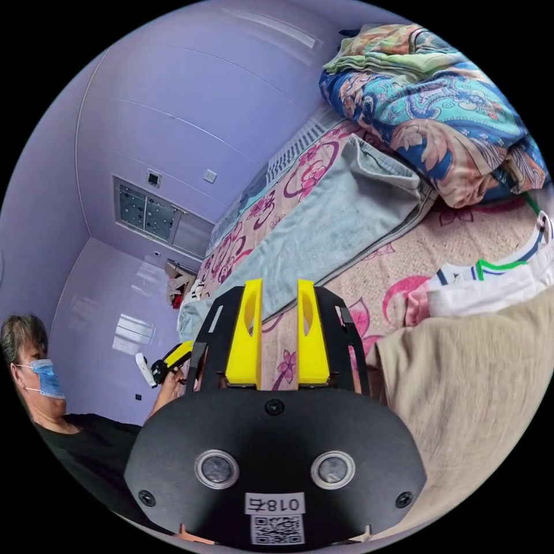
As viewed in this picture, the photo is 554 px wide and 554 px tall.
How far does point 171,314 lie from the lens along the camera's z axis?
248.2 cm

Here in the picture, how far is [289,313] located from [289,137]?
4.119 ft

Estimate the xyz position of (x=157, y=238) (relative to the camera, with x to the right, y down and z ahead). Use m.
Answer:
(-1.777, -0.647, 1.917)

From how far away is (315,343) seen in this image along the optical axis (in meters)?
0.07

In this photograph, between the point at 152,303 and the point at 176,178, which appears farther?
the point at 152,303

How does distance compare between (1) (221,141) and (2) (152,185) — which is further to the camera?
(2) (152,185)

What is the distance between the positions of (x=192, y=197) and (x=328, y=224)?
164.3 cm

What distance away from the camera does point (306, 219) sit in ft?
1.19

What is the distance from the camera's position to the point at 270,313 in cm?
34.1

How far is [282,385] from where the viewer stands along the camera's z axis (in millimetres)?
248

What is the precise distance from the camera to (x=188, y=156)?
3.249ft

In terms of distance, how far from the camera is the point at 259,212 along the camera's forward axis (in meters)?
0.70

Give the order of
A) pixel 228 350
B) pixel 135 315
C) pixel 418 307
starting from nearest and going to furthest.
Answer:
pixel 228 350 < pixel 418 307 < pixel 135 315

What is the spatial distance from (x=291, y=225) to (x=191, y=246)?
7.089ft

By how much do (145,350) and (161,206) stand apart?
217.9 centimetres

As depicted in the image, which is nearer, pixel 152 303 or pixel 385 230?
pixel 385 230

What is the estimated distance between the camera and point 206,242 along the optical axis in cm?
202.0

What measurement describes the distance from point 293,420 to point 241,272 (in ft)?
1.67

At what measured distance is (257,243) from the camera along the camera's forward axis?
1.853ft

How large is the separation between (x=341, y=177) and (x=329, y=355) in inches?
14.50

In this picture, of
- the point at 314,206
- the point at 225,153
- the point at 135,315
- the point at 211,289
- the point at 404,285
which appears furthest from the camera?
the point at 135,315

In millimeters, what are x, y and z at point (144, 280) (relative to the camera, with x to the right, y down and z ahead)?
(-2434, -46, 2335)

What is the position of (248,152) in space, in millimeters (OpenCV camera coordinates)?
(-243, -1012, 1010)
